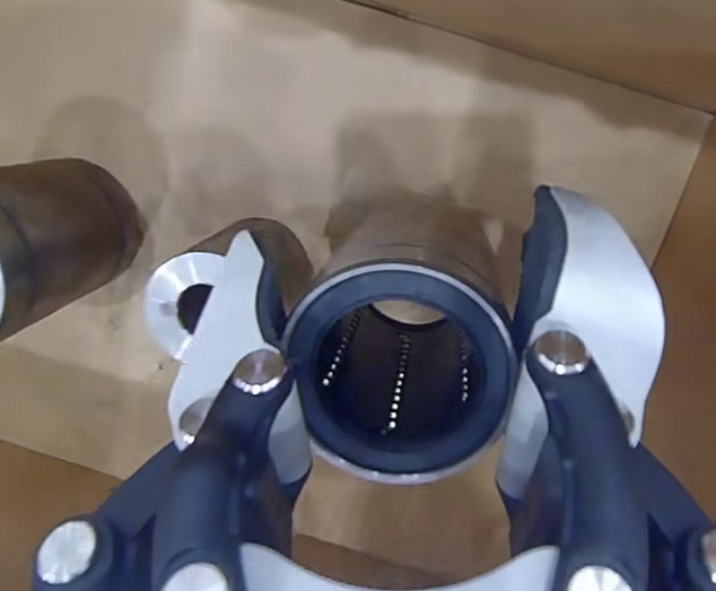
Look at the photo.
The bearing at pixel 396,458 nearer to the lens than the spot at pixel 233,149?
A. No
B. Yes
B.
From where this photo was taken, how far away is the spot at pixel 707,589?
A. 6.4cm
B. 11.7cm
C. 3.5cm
A.
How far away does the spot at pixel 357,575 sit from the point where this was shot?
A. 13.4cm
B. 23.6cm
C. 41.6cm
B.
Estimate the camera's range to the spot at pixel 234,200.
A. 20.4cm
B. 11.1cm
A.
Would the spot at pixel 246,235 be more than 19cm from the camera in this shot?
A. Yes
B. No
B.
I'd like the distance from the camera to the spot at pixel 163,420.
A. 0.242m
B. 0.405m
A.
